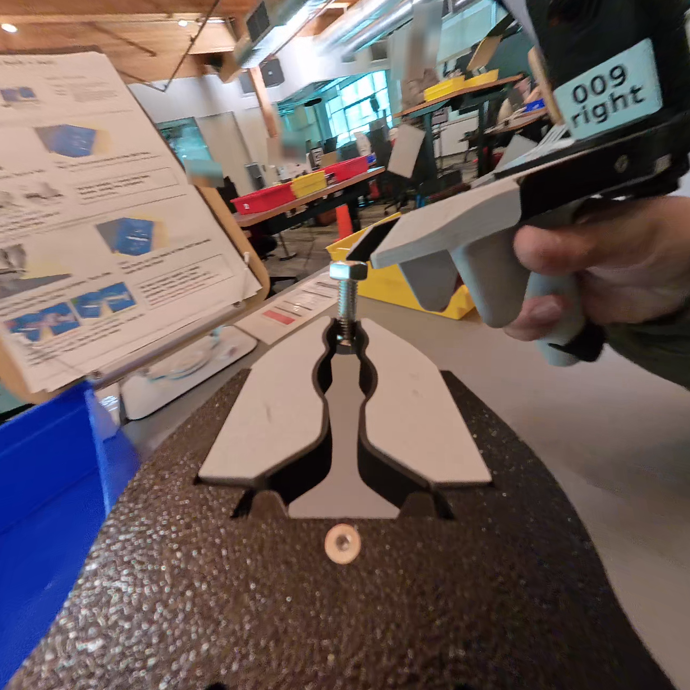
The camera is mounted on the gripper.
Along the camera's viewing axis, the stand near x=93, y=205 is 38.3 cm out.
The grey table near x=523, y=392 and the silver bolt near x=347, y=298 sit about 25.2 cm from each other.
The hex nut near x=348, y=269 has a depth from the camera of 12.2 cm.
